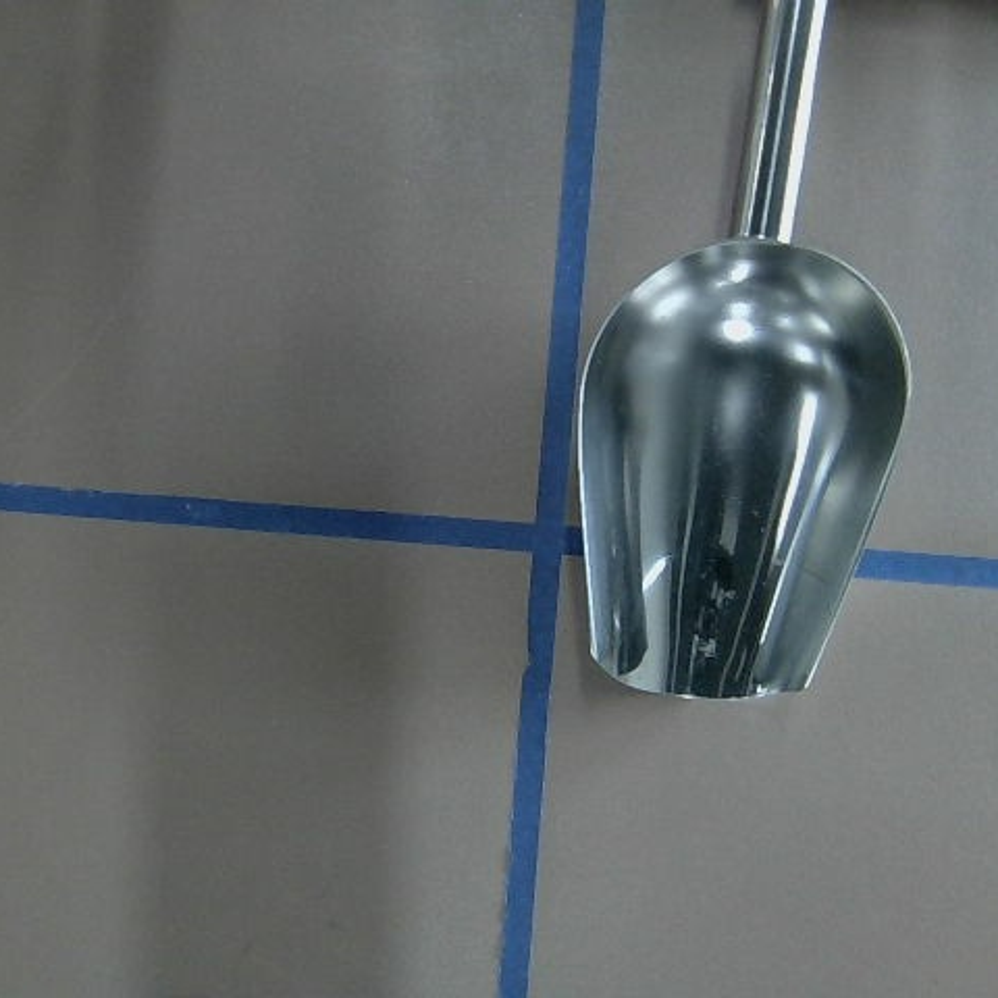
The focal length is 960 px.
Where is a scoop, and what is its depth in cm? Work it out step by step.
Position in the image: (745, 468)
Edges: (589, 349), (905, 349)
Span in the image = 905 - 589 = 316 px
Actual span ≈ 9.2 cm
Distance from the camera = focal length × actual span / span in the image = 960 × 9.2 / 316 = 27.9 cm
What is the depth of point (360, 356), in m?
0.338
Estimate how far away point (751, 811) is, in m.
0.326
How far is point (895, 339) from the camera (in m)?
0.282
